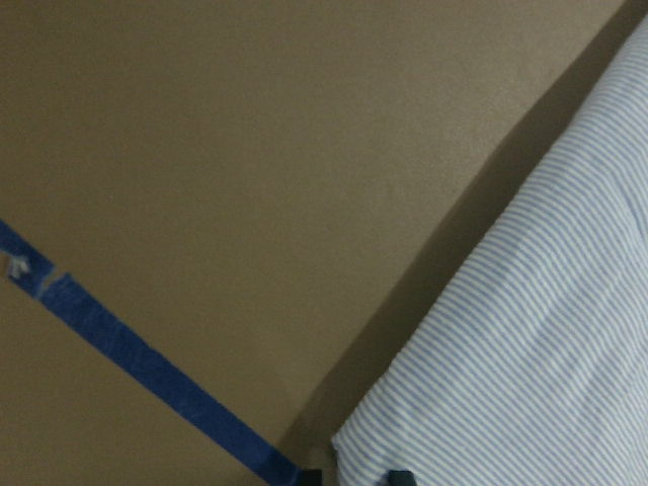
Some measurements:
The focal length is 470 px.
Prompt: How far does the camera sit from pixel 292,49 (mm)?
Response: Around 144mm

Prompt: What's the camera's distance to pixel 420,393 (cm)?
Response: Around 15.5cm

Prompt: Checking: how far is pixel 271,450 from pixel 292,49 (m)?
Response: Around 0.129m

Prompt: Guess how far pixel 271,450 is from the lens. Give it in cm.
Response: Around 15.7cm

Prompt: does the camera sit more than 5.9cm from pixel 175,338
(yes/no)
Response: Yes

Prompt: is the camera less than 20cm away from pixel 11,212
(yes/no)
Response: Yes

